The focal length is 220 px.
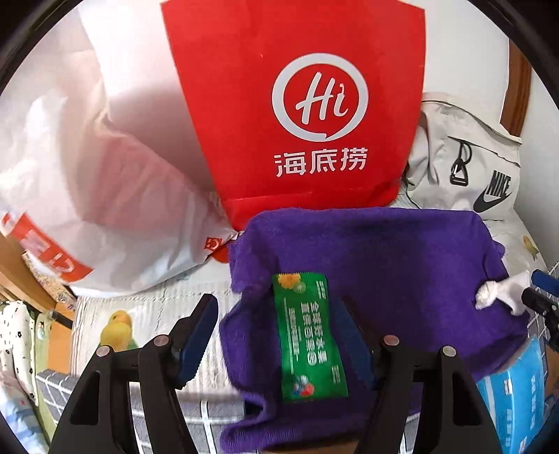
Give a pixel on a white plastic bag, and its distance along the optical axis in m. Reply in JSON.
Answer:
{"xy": [105, 175], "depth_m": 0.116}

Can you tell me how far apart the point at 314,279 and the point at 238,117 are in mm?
168

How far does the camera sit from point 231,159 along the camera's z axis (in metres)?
0.191

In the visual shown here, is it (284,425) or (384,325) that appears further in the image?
(384,325)

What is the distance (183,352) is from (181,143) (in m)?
0.283

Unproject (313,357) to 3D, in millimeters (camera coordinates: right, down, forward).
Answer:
(32, 100, 166)

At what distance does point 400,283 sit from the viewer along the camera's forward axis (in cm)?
20.4

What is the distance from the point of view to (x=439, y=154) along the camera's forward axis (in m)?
0.210

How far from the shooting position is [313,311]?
0.630ft

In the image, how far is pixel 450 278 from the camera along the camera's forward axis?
196 mm

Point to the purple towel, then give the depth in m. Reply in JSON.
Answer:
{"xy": [377, 265], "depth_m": 0.219}

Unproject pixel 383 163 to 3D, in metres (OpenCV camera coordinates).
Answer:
(0.118, -0.088, 0.205)

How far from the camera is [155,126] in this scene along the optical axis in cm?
23.7

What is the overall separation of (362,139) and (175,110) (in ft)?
0.783

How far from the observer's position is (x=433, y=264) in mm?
211

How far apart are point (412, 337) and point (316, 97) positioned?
0.780ft

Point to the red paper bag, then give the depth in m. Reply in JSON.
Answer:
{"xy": [297, 105], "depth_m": 0.152}

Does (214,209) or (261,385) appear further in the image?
(214,209)

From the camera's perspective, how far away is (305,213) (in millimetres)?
233

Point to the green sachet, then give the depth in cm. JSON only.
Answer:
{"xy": [309, 337], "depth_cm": 17.7}
